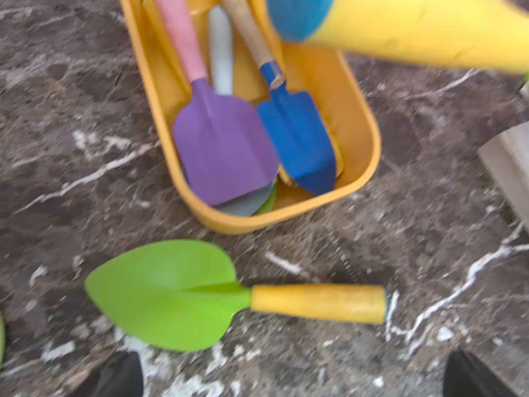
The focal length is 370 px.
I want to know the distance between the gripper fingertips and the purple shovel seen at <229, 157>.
8.2 in
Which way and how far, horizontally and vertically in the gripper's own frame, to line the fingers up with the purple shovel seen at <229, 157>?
left: 1.9 in, down: 1.6 in
